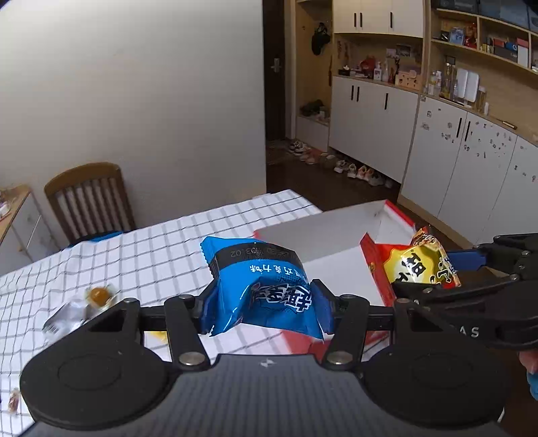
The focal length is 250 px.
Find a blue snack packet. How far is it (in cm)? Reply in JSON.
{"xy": [262, 287], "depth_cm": 12.8}
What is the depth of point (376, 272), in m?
0.202
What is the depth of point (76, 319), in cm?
33.9
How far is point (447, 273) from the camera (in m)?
0.173
